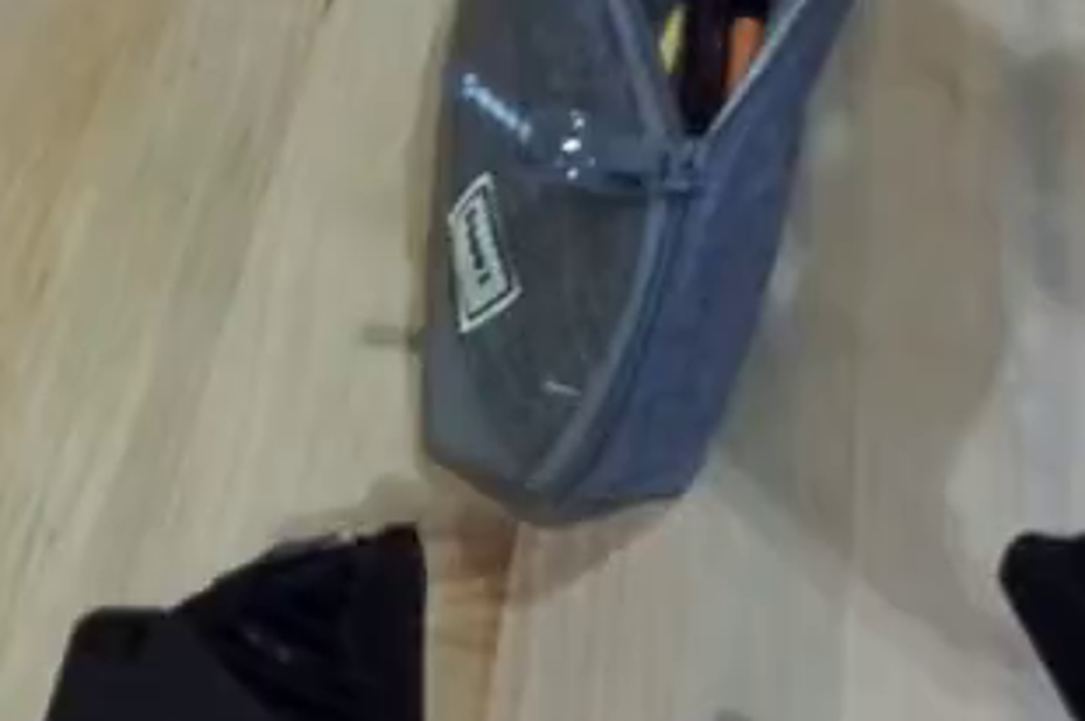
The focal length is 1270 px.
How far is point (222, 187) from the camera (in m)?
0.38
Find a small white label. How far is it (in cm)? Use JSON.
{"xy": [477, 222], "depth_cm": 32.5}
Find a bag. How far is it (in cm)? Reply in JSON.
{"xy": [607, 208], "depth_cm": 28.5}
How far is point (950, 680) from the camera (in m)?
0.34
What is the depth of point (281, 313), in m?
0.36
